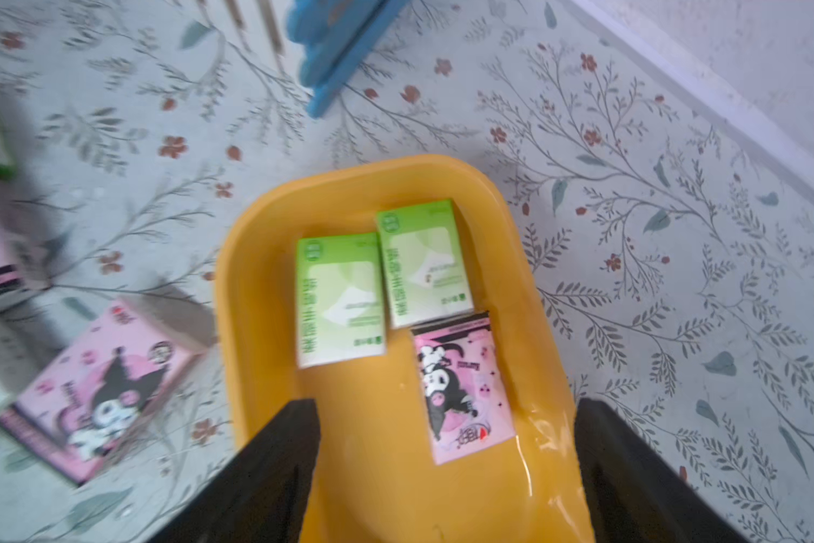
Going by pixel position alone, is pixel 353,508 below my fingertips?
Yes.
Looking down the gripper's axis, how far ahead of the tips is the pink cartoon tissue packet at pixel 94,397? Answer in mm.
66 mm from the fingertips.
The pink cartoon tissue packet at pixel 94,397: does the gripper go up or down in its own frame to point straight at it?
The gripper should go down.
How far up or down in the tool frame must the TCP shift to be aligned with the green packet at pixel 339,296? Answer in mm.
Shift 53 mm down.
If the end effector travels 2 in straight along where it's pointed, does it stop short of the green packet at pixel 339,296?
Yes
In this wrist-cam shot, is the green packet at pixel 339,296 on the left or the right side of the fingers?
The green packet at pixel 339,296? left.
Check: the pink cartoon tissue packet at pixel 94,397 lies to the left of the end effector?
Yes
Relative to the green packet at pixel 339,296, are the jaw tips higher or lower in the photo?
The jaw tips are lower in the photo.
